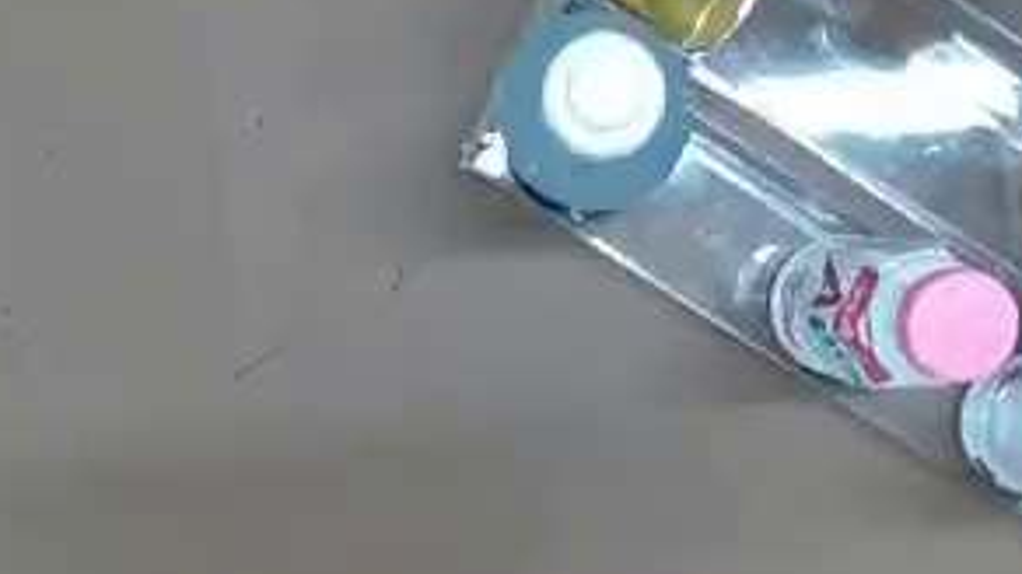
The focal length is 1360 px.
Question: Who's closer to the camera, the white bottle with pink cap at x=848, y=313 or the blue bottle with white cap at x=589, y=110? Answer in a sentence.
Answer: The blue bottle with white cap is nearer the lens.

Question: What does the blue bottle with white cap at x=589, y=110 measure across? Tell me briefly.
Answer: 7.2 centimetres wide.

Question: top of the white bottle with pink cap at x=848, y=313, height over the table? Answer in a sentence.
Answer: It reaches 19.9 centimetres.

